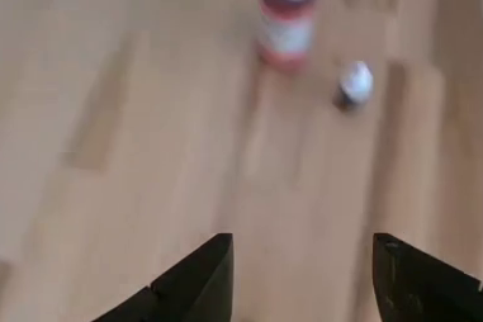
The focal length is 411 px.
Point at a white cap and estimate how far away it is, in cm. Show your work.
Position in the image: (354, 84)
Opposite edges: (347, 94), (370, 71)
Apparent size = √((370 - 347)² + (94 - 71)²) = 33 px
True size ≈ 2.0 cm
Depth = focal length × true size / apparent size = 411 × 2.0 / 33 = 24.9 cm
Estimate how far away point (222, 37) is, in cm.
30.7
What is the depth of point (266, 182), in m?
0.286
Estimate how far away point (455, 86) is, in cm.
30.8
